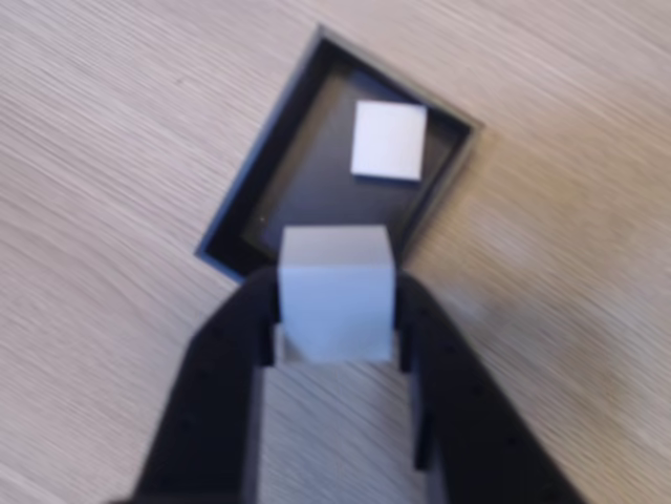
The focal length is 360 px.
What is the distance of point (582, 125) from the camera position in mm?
181

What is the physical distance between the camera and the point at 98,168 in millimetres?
203

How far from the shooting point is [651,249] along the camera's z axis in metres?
0.182

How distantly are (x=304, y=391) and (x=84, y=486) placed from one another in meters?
0.137

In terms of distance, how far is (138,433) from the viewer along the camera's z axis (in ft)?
0.664

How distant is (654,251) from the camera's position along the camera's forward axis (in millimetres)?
183

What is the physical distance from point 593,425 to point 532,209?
0.114 meters

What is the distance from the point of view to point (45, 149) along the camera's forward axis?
206mm

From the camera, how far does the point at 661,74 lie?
0.580ft

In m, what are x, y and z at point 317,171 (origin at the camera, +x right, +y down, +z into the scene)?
(-0.008, -0.042, 0.181)

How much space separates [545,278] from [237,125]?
0.178m

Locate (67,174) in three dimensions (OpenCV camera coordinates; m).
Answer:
(-0.150, -0.046, 0.205)

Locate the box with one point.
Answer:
[263, 173]

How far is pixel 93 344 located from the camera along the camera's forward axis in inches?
8.02

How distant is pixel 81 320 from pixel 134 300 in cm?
3.4
